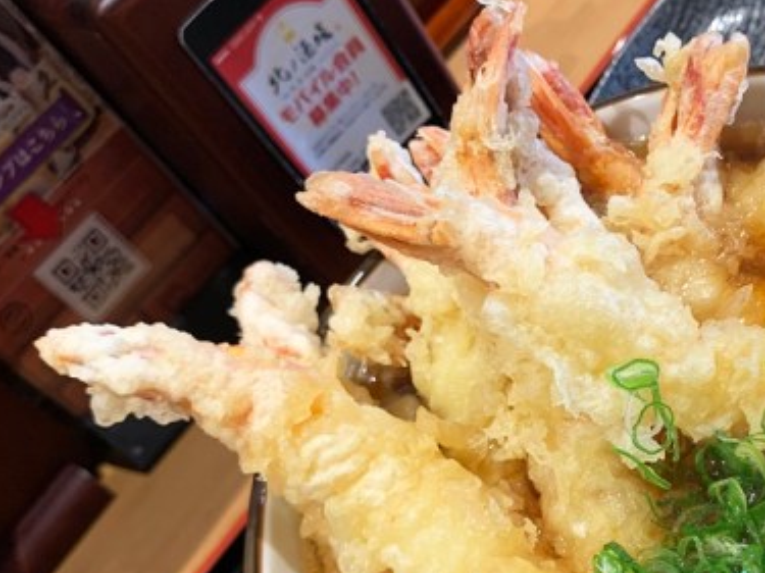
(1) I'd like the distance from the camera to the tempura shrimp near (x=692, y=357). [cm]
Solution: The tempura shrimp near (x=692, y=357) has a depth from the camera of 32.4 cm.
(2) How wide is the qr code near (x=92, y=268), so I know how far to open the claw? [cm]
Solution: To fit around the qr code near (x=92, y=268), the fingers should spread 2.7 cm.
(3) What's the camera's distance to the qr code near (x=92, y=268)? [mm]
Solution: The qr code near (x=92, y=268) has a depth from the camera of 422 mm.
